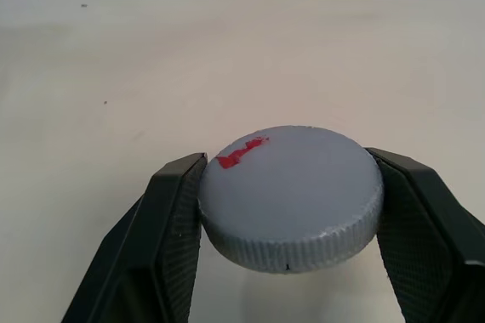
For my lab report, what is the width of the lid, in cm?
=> 4.4
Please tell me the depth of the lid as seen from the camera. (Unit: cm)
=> 7.7
